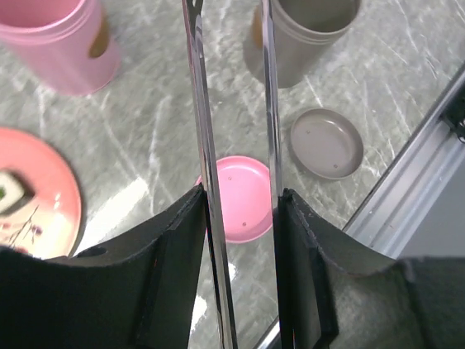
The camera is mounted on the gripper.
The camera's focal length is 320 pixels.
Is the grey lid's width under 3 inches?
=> nope
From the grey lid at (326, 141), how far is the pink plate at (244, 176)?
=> Just about 5.5 inches.
